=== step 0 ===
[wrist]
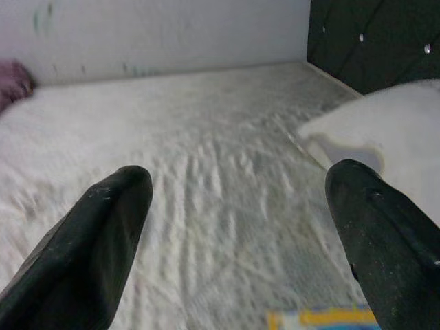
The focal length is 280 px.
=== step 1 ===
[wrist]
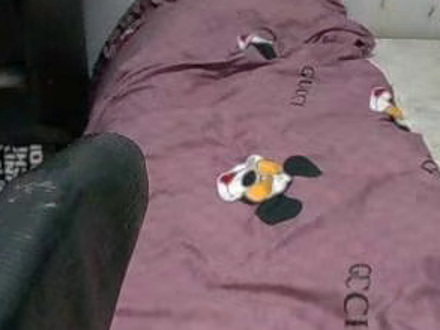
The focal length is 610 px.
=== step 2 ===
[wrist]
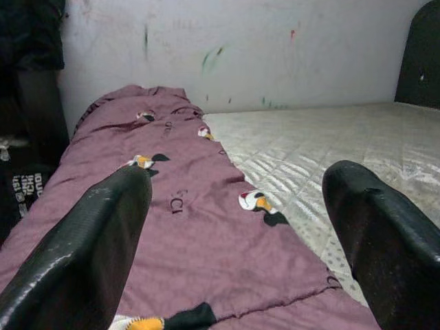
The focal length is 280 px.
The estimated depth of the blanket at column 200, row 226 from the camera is 44.5 cm.
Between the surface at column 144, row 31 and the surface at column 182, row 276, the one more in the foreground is the surface at column 182, row 276.
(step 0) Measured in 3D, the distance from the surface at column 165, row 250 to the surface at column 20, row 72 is 118.1 cm.
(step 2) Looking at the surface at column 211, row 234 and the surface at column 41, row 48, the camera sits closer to the surface at column 211, row 234.
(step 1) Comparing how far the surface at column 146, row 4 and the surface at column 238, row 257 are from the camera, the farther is the surface at column 146, row 4.
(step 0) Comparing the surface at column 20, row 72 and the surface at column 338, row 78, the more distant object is the surface at column 20, row 72.
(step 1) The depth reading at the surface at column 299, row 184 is 72.2 cm.
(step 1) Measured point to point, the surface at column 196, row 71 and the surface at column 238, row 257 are 44.7 cm apart.
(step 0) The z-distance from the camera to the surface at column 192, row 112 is 86.2 cm.
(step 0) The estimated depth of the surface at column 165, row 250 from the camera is 42.2 cm.
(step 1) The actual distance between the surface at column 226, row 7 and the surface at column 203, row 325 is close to 75.9 cm.
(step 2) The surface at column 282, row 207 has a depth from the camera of 53.7 cm.
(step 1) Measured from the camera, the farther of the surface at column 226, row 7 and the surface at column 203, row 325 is the surface at column 226, row 7.
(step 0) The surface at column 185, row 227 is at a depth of 45.9 cm.
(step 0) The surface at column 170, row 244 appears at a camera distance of 43.1 cm.
